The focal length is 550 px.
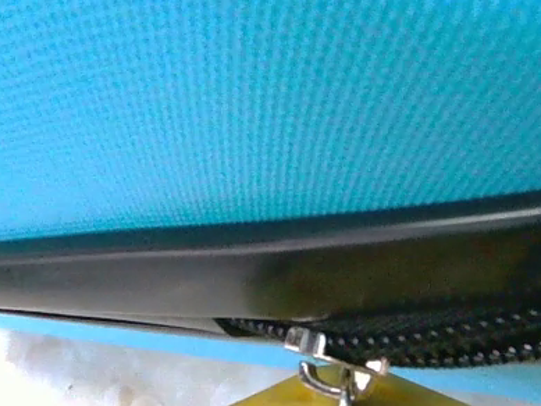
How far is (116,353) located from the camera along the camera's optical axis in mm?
250

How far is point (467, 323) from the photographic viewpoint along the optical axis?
0.229ft

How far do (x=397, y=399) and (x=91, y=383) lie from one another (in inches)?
7.99

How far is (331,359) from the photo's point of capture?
76 millimetres

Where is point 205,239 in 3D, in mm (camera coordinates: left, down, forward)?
(8, 5, 73)

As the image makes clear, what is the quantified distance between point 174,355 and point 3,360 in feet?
0.384

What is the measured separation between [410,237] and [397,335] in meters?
0.019

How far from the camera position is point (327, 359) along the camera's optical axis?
76 mm

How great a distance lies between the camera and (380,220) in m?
0.062

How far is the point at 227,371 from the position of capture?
0.209 m

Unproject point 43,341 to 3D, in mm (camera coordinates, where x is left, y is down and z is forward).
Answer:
(110, 67, 283)

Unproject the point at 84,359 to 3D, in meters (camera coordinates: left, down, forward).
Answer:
(0.083, 0.070, 0.259)

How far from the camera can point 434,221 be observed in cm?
5.9

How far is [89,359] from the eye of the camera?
0.257 metres

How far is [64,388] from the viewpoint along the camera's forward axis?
256 mm
